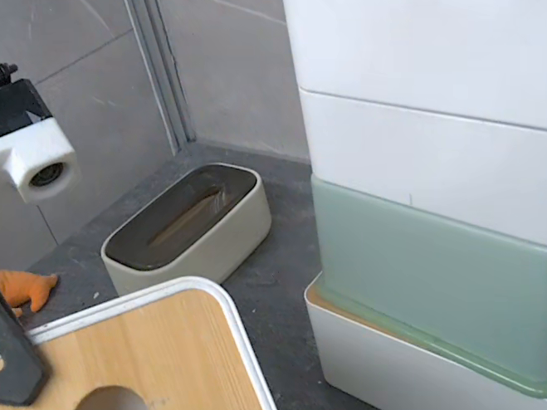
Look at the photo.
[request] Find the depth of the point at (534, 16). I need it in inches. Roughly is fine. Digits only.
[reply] 9
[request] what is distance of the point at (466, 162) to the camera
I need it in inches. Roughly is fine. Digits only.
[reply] 11
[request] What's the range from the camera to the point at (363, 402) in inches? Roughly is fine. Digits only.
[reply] 18
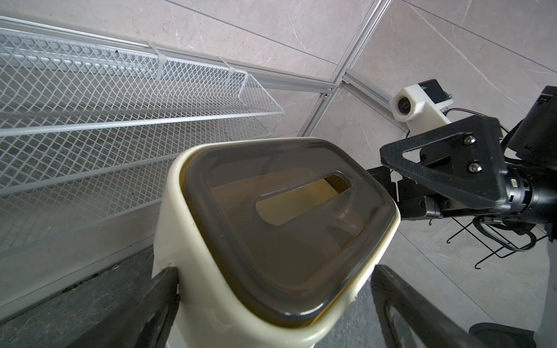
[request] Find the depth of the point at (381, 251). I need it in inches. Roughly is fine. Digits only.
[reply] 5
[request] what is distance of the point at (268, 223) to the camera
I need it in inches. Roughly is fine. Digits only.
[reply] 4
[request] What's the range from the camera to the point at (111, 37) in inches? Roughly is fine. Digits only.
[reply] 9
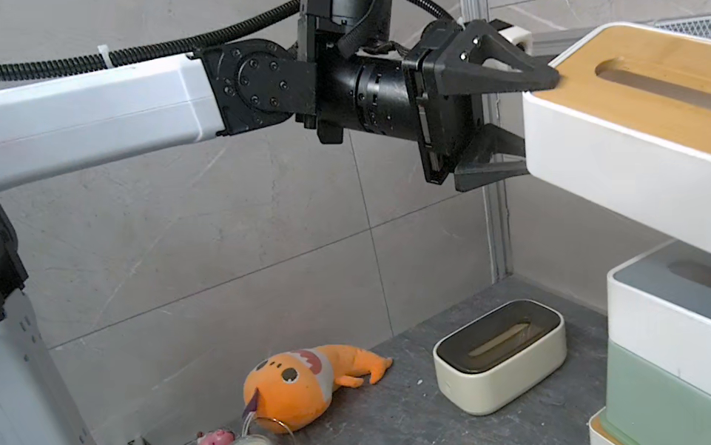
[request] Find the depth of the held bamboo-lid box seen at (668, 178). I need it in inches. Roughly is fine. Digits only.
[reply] 10
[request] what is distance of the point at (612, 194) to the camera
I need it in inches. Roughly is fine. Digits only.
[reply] 12
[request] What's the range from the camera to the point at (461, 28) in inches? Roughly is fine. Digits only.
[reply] 14
